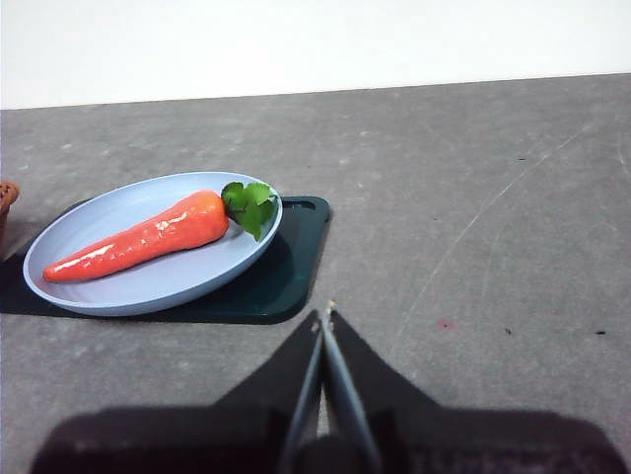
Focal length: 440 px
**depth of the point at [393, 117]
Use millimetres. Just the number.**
601

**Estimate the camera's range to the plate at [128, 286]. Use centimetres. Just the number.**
33.3

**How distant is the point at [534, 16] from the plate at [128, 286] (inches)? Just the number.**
25.1

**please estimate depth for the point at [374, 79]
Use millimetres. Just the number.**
711

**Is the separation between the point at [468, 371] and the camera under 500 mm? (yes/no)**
yes

